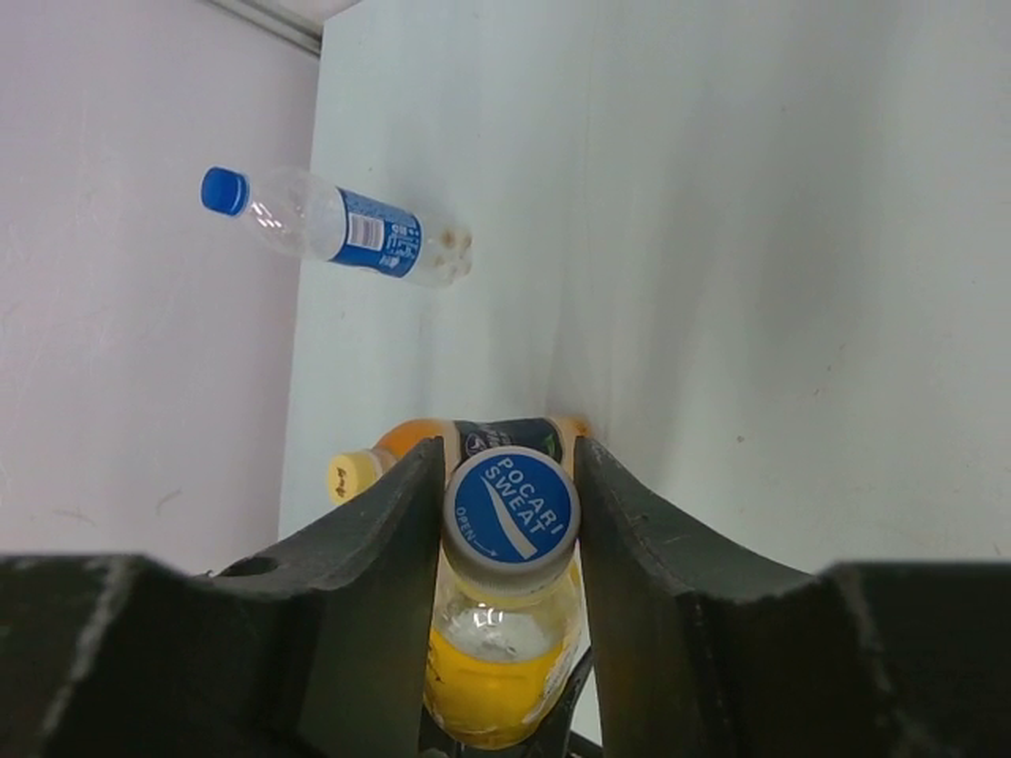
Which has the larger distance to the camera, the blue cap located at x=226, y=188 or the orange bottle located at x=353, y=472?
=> the blue cap
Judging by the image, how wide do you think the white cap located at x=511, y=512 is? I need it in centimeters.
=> 2.6 cm
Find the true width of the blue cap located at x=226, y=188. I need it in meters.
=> 0.030 m
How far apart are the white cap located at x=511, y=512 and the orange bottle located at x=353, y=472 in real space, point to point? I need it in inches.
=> 8.7 in
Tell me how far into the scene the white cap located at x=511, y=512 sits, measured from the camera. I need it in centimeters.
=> 12.3 cm
